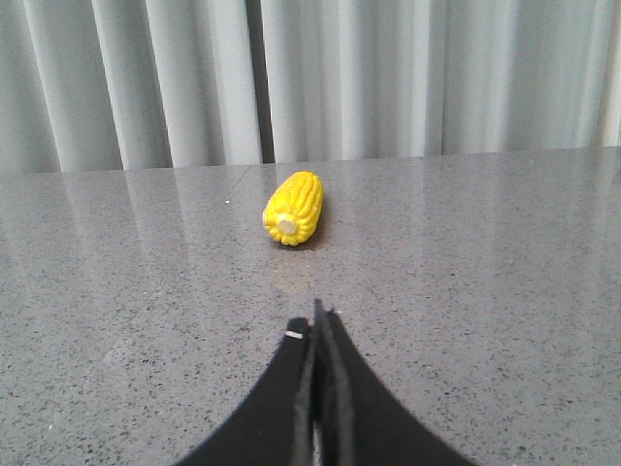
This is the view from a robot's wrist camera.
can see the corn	yes
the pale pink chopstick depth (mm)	pale pink chopstick not found
